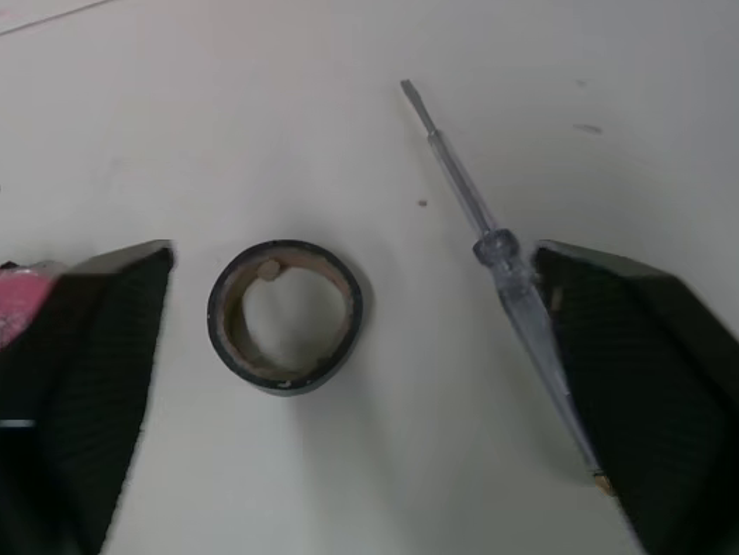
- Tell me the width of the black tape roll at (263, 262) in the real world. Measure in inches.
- I'd estimate 1.7 in.
